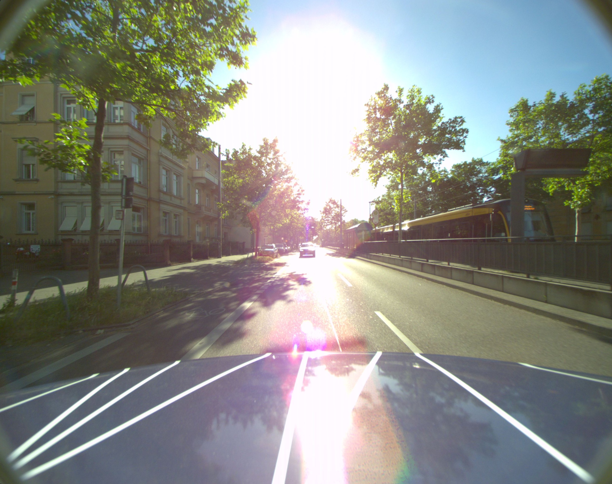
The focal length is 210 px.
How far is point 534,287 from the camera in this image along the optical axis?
4.85 m

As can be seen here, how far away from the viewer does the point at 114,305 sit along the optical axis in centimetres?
519

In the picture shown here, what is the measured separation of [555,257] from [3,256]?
20312mm

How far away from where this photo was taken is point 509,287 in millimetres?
5333

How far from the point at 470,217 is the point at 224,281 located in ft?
43.8

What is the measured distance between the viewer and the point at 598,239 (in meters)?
30.2

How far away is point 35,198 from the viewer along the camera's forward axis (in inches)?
613

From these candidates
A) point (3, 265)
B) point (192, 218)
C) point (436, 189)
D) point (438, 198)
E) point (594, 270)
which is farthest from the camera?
point (438, 198)

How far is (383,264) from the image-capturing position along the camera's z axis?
1430cm

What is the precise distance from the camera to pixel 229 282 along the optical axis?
9778mm

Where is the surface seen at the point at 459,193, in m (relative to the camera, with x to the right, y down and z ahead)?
(26.91, -9.06, 38.07)

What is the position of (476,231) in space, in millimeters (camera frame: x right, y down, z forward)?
(9329, -716, 11872)

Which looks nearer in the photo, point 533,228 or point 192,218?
point 533,228

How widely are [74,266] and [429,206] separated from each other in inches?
2211

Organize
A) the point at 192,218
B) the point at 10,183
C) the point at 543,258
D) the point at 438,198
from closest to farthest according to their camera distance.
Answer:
1. the point at 543,258
2. the point at 10,183
3. the point at 192,218
4. the point at 438,198

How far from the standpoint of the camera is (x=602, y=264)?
12.4ft

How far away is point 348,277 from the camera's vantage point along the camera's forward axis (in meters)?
10.9

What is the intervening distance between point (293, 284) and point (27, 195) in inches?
829

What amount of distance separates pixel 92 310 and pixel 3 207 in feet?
69.0

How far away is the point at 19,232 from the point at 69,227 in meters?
3.50

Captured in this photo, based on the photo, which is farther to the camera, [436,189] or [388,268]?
[436,189]

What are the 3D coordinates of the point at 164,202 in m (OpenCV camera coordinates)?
(-12.58, -3.69, 18.94)

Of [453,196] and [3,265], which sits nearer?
[3,265]
